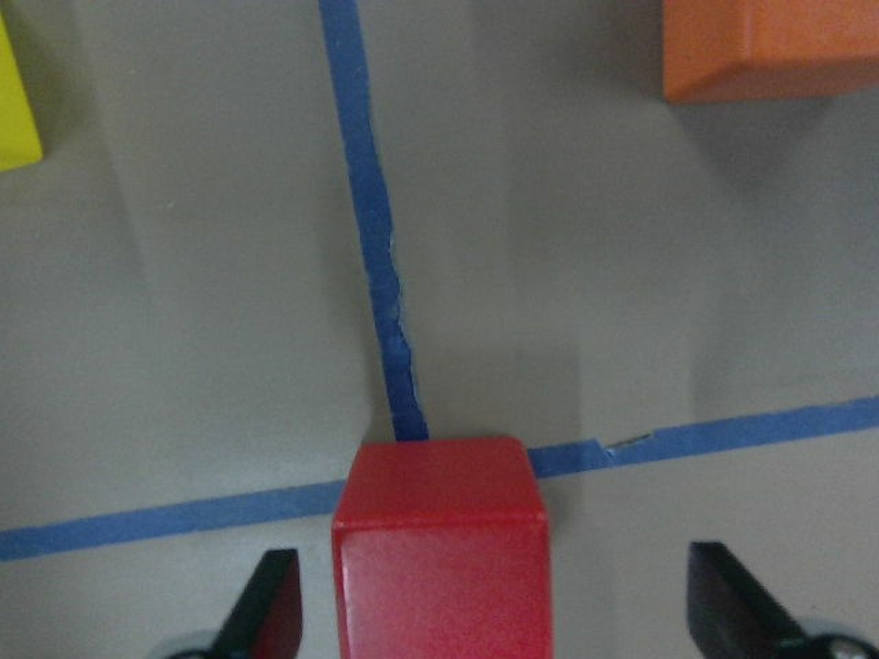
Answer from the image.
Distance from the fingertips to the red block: 2.3 cm.
